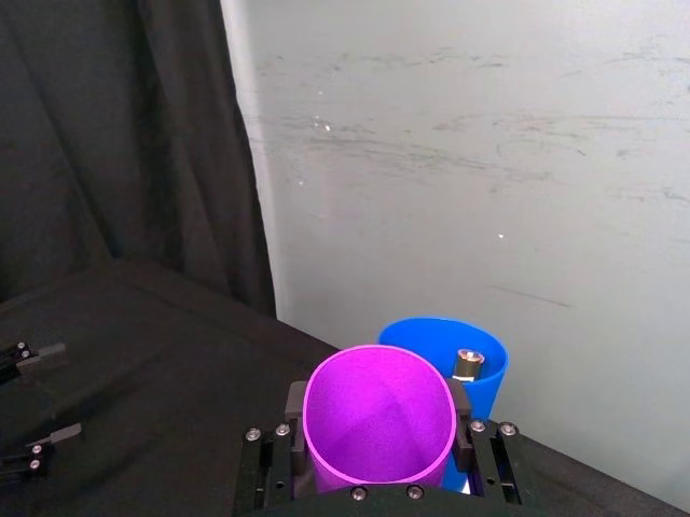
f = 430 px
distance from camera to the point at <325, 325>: 1008 millimeters
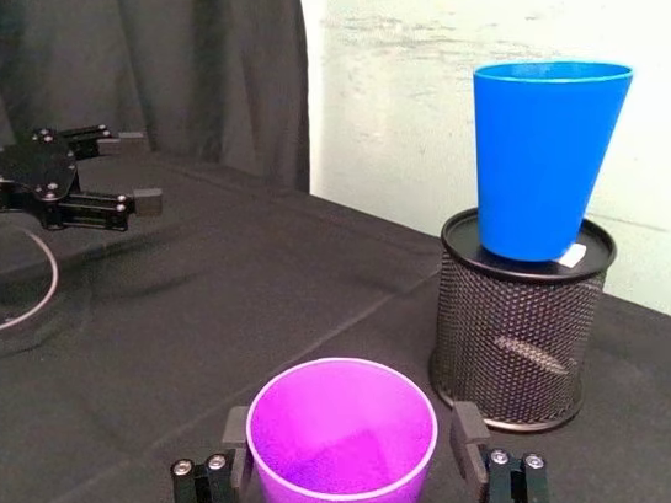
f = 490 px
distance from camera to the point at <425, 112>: 798 millimeters
